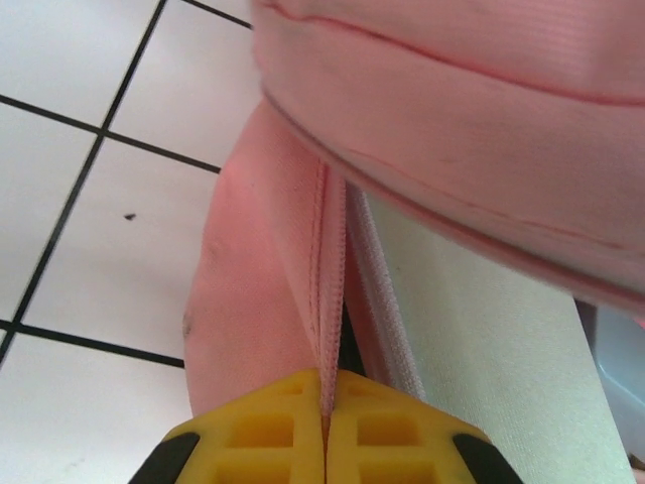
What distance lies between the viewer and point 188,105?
0.721ft

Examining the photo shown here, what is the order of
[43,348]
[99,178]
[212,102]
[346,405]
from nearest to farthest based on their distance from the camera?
[346,405]
[43,348]
[99,178]
[212,102]

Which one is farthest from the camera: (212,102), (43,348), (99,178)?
(212,102)

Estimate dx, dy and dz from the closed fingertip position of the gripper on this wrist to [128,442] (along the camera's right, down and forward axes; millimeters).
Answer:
(-85, 52, 78)

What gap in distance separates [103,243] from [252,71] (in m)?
0.131

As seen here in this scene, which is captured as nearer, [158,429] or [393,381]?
[393,381]

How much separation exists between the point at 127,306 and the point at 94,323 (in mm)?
15

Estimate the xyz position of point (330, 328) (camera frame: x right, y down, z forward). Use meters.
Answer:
(0.002, 0.017, 0.082)

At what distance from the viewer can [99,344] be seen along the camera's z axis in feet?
0.582

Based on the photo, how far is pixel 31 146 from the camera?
19.0 cm

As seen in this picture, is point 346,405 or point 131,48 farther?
point 131,48

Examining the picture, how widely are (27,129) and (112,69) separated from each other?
53 mm

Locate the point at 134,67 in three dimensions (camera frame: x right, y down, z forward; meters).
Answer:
(-0.102, -0.097, 0.216)

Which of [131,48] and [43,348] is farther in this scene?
[131,48]

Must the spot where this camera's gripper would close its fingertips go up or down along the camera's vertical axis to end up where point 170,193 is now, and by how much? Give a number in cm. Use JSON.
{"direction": "up", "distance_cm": 6.0}

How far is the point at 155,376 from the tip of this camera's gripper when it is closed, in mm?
119

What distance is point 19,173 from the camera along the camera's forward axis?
0.185m

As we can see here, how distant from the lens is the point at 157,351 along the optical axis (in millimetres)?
184

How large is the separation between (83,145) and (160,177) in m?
0.040

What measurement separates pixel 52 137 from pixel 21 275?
69mm

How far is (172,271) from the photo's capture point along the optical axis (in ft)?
0.640

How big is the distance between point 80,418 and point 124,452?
2.4cm

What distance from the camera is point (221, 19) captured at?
9.45 inches

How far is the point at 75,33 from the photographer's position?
0.689 feet

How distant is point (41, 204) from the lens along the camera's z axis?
0.185m

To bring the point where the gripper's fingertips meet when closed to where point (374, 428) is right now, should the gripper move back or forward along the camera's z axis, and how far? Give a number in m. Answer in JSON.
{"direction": "back", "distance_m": 0.021}

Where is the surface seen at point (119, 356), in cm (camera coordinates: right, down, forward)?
(-9.1, 5.1, 17.9)
